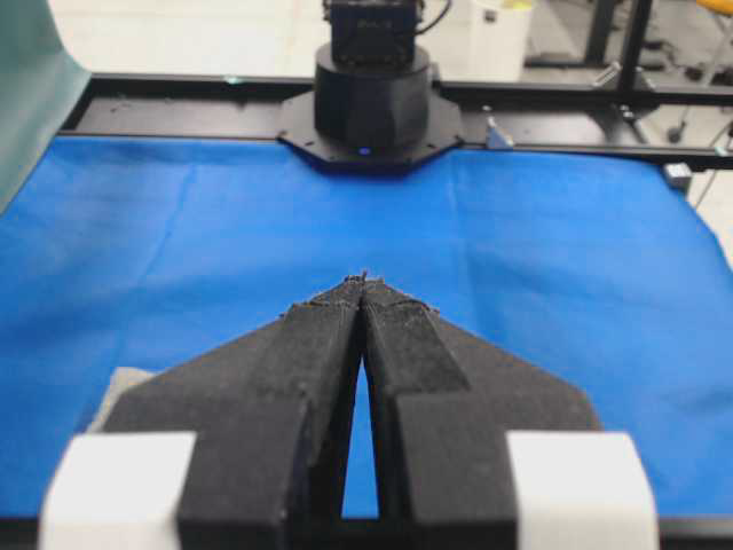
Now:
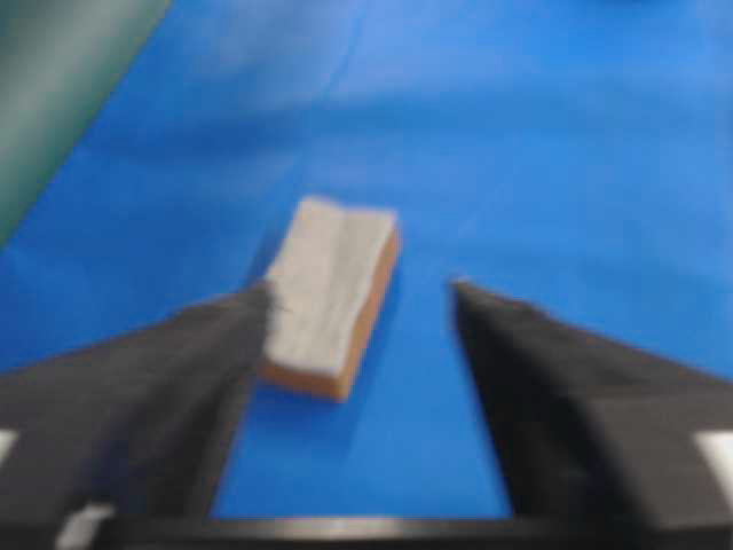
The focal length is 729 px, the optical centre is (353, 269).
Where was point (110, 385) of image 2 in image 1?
on the gripper
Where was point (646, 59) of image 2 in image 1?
[404, 241]
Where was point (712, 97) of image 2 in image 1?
[456, 266]
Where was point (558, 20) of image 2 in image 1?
[335, 216]
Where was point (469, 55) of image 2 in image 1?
[263, 246]
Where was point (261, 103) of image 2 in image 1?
[83, 295]
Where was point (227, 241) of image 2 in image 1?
[51, 411]
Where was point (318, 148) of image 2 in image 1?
[135, 328]
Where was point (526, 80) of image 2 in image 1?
[311, 263]
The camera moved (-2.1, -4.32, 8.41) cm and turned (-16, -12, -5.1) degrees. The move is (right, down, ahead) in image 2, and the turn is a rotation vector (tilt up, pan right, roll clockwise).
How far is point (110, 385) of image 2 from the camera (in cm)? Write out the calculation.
Same point in image 1: it moves with the camera, so can't triangulate
Depth by eye ≈ 9.8 cm
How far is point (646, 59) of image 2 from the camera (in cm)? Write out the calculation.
Same point in image 1: (404, 241)
Lens distortion: small
With the camera's turn undone = (404, 241) rotated by (16, 12, 5.1) degrees = (582, 36)
Disparity in x = 582 - 646 = -64 px
Pixels from centre = 582 - 353 = 229 px
Depth = (focal length · move right - pixels from centre · move ahead) / disparity = (729 · (-2.1) - 229 · 8.41) / (-64) = (-1530.9 - 1925.89) / (-64) = -3456.79 / (-64) = 54.0 cm
